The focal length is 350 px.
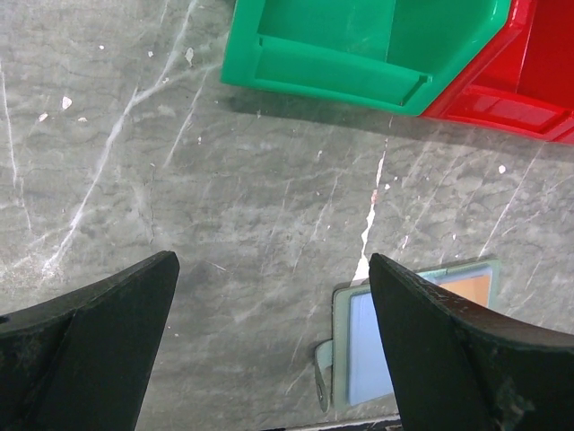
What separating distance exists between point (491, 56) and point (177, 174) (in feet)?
0.573

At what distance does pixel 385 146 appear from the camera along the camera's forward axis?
0.799 feet

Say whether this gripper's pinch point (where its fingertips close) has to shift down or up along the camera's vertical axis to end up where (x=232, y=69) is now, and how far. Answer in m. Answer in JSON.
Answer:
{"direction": "up", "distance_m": 0.086}

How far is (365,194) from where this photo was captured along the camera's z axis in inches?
9.71

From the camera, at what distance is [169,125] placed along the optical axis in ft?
0.637

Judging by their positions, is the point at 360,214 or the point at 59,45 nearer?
the point at 59,45

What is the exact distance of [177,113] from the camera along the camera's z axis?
194mm

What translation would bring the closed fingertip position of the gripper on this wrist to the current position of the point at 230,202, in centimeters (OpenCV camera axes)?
(-3.6, -2.8, 6.6)

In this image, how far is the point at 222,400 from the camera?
0.245 m

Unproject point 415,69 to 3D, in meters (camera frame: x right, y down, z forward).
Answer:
(0.073, -0.084, 0.197)

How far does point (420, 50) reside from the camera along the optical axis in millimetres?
194

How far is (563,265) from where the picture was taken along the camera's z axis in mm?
341

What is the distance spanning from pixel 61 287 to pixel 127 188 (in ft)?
0.219

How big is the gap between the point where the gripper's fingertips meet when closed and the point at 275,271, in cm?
8.9

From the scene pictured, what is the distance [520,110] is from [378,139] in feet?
0.296

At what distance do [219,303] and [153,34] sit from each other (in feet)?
0.526

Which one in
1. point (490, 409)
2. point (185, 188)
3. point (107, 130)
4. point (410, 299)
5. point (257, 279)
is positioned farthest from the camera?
point (257, 279)

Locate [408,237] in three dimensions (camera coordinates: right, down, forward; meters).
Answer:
(0.093, 0.015, 0.268)

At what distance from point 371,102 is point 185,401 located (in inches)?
8.86

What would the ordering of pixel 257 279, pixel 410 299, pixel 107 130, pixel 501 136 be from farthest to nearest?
pixel 501 136 > pixel 257 279 > pixel 107 130 > pixel 410 299

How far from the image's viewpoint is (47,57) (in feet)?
0.554

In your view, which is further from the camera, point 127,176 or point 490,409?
point 127,176

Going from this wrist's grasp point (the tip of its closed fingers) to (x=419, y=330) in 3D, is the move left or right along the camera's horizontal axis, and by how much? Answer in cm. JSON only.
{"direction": "right", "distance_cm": 3.5}

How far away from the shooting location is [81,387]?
0.080 metres

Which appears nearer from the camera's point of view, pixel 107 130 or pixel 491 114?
pixel 107 130

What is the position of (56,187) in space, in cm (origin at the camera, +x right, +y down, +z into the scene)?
(-12.0, -1.6, 18.2)

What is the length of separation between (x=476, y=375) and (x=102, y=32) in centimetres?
20.8
